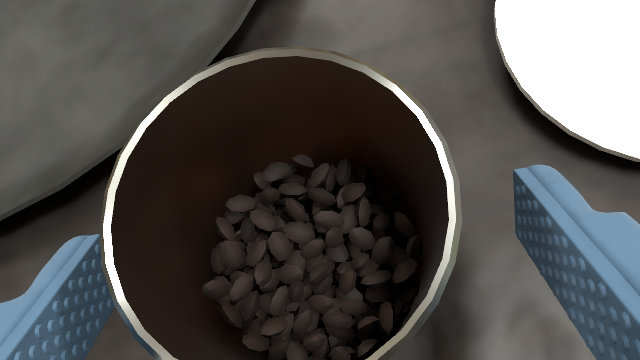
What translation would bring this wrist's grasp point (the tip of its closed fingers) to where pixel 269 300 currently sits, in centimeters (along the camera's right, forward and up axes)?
(-1.2, 1.6, -2.2)

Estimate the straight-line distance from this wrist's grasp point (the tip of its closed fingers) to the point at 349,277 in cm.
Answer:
1.9

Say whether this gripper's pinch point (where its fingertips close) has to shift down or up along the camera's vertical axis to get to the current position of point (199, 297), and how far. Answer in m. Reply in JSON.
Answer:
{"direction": "down", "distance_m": 0.019}

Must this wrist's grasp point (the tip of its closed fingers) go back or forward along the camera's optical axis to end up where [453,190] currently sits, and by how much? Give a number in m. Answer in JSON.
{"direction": "back", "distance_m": 0.041}

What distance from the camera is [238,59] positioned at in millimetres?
127

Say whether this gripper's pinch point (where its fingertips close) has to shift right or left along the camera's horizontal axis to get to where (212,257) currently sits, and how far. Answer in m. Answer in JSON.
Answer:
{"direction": "left", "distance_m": 0.029}

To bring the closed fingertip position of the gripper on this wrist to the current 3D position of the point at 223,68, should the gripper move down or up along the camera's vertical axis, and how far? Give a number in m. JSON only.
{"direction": "up", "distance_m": 0.040}

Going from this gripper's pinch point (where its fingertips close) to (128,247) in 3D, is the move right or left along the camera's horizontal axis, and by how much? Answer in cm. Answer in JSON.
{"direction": "left", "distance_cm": 3.9}

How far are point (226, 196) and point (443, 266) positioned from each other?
8.7 cm

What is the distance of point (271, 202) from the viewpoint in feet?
0.56

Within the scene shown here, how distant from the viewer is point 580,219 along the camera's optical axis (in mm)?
114

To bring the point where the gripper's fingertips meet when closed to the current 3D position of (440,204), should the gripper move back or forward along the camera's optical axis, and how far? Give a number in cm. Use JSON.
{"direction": "back", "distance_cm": 3.0}

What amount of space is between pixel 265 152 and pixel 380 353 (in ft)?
0.27

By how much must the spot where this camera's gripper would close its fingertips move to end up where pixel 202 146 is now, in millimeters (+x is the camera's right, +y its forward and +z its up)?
(-28, -5, 24)

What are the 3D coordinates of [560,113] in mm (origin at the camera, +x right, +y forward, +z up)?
(89, 205, 25)

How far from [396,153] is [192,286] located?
6.8cm

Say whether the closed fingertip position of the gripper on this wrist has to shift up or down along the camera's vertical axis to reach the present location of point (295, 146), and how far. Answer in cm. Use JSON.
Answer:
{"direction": "up", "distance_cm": 2.5}

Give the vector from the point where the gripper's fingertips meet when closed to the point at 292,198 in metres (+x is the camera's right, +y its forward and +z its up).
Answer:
(-0.005, 0.017, 0.009)

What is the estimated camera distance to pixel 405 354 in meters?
0.20

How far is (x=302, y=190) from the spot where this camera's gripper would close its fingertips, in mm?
22
